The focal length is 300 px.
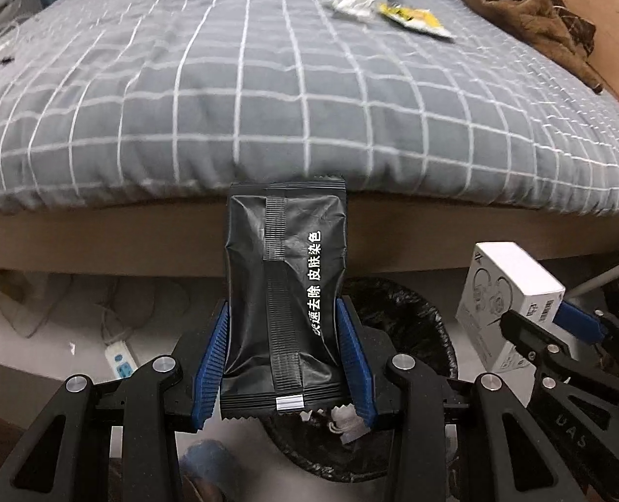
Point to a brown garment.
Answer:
(530,12)

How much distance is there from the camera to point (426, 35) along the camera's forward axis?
0.322m

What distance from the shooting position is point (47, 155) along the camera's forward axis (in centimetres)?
17.3

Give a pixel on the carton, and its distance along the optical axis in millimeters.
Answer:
(506,301), 158 millimeters

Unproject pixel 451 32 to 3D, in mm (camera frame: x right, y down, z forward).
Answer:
(246, -352, 359)

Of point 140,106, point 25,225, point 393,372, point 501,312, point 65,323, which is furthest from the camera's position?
point 65,323

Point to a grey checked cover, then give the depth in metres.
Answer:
[236,76], 0.197 metres

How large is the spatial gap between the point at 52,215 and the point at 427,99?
39.4 centimetres

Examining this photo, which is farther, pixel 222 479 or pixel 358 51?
pixel 222 479

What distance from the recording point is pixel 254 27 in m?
0.254

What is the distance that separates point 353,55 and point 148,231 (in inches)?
10.84

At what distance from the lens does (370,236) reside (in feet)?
1.112

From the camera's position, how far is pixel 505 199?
0.262m

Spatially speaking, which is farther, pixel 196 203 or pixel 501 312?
pixel 196 203

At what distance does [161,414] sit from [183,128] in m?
0.194

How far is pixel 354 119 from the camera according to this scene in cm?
20.8

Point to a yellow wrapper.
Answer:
(415,17)

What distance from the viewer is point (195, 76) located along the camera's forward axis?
19.2 cm

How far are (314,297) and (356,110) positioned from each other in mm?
156

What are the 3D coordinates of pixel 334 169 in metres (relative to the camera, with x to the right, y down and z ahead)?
(0.018, -0.058, 0.210)

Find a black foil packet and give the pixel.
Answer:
[285, 292]

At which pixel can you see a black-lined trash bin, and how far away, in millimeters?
(413,316), 420 millimeters

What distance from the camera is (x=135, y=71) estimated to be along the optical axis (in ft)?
0.629
